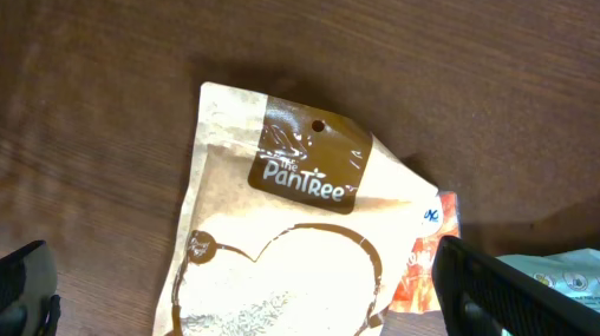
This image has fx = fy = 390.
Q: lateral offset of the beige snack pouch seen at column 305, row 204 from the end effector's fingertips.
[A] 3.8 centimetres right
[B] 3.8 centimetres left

A

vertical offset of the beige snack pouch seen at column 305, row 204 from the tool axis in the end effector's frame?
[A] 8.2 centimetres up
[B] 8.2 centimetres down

B

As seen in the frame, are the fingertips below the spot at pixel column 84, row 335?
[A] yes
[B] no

B

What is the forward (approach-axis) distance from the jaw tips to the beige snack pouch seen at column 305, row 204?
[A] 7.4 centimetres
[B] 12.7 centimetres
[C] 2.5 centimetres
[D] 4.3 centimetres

B

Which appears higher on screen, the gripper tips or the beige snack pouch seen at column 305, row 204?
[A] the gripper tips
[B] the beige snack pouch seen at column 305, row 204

B

